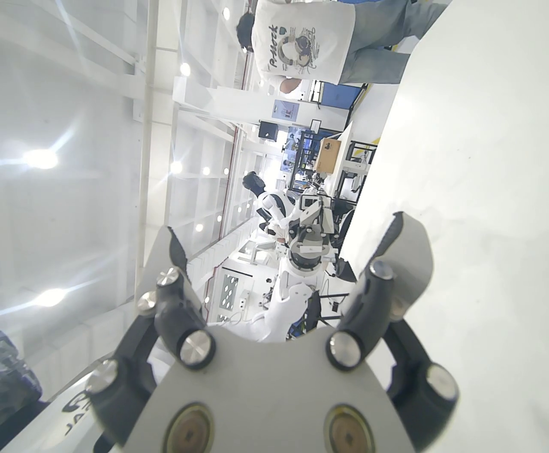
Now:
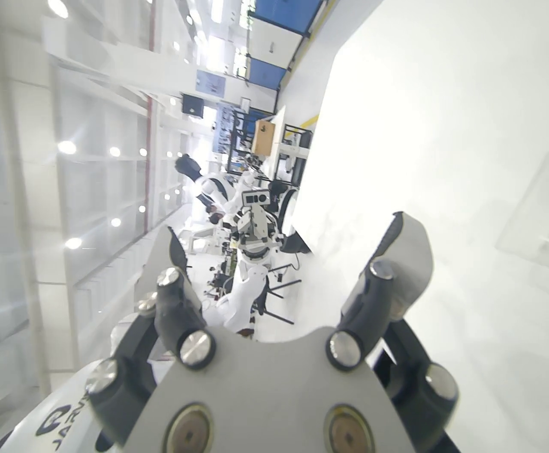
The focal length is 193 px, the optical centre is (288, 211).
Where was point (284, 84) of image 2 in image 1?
[357, 102]
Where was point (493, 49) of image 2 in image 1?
out of view
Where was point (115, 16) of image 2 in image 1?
[219, 67]
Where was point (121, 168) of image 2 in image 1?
[209, 184]
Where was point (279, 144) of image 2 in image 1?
[342, 161]
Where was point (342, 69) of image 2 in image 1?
[415, 64]
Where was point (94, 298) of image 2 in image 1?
hidden
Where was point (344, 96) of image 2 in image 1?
[415, 94]
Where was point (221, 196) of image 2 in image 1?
[279, 212]
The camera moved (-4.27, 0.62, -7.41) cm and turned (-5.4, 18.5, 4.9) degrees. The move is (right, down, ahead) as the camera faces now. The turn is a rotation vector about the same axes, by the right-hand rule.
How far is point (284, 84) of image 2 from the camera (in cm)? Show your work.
Match in image 1: (357, 102)
Lens distortion: small
Corrected for the turn = (357, 102) rotated by (5.4, -18.5, -4.9) degrees = (284, 80)
Disparity in y = 80 − 84 = -4 px, too small to triangulate
Depth by eye ≈ 465.6 cm
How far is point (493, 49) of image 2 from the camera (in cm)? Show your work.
Match in image 1: out of view, so can't triangulate
Depth by eye ≈ 19.6 cm
